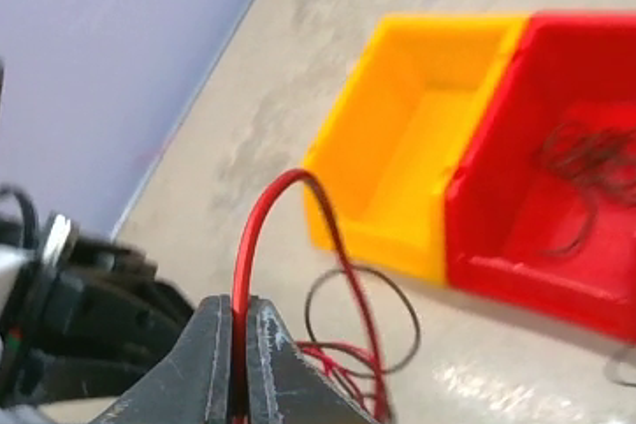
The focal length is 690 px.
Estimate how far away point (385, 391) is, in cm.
46.2
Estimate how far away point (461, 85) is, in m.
0.539
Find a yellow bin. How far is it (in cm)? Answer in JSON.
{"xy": [392, 141], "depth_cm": 55.2}
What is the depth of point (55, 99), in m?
0.732
